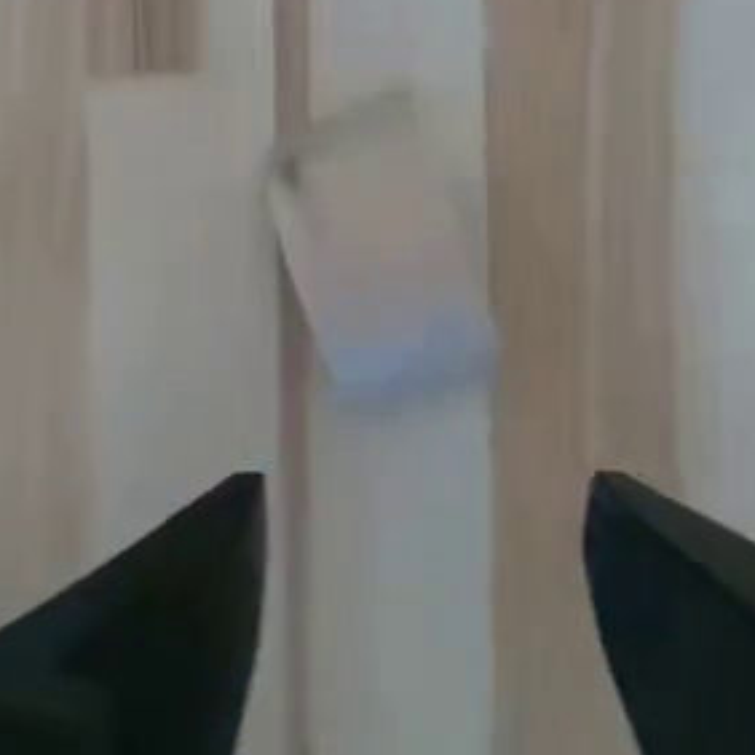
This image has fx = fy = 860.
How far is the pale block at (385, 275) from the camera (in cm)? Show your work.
Real size ≈ 6.2 cm
Opposite edges: (337, 117), (422, 393)
Size in the image = √((422 − 337)² + (393 − 117)²) = 289 px
Distance from the camera = focal length × real size / size in the image = 860 × 6.2 / 289 = 18.4 cm
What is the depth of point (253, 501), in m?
0.10
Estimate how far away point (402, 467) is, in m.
0.18
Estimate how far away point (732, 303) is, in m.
0.17
